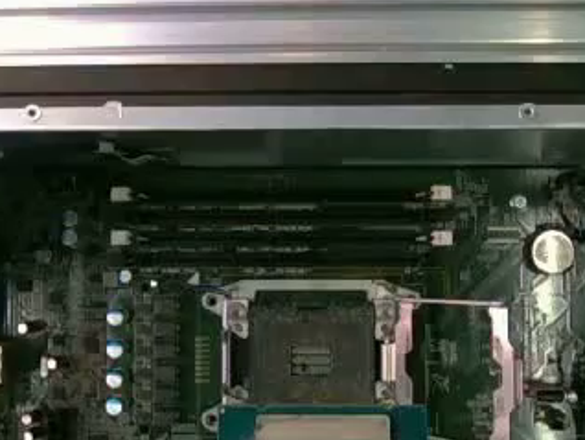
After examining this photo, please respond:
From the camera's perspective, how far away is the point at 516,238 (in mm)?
349

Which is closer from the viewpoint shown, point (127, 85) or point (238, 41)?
point (127, 85)

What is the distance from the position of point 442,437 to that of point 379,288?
0.247ft

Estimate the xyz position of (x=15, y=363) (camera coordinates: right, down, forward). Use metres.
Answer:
(-0.130, 0.068, 0.341)

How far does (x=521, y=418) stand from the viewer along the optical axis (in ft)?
1.129

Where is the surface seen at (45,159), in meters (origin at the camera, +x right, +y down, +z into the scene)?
(-0.109, -0.027, 0.318)

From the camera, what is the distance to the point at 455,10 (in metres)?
0.377

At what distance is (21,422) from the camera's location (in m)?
0.340

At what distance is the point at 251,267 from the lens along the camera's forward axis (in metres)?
0.347

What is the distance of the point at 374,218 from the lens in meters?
0.347

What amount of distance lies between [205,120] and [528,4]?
0.243 metres

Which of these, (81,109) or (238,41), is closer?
(81,109)

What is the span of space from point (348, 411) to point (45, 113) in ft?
0.379

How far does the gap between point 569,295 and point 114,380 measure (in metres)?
0.217

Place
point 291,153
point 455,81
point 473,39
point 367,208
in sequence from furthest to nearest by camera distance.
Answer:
point 473,39 > point 367,208 > point 291,153 > point 455,81

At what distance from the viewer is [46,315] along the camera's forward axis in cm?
34.7

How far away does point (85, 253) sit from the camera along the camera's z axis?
1.145 ft

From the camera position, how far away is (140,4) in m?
0.377

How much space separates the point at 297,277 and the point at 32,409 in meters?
0.140

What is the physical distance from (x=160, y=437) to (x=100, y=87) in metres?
0.198

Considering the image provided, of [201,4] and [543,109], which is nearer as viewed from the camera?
[543,109]

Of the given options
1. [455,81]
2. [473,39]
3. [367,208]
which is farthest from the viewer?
[473,39]

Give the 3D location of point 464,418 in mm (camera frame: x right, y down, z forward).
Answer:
(81, 93, 344)
